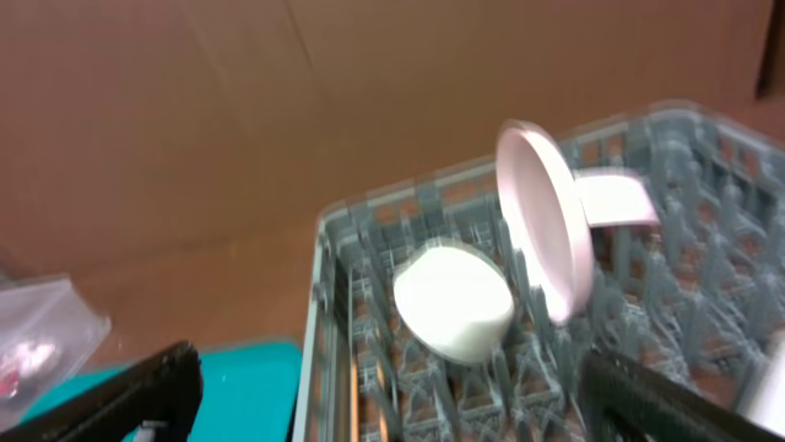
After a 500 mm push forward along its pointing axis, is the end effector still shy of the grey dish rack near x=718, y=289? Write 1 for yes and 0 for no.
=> 0
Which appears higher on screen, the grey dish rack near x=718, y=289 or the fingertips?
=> the grey dish rack near x=718, y=289
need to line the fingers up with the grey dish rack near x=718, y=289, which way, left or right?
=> right
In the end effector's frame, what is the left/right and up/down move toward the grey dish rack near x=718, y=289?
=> right: 301 mm / down: 138 mm
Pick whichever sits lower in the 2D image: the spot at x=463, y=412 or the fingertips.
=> the spot at x=463, y=412
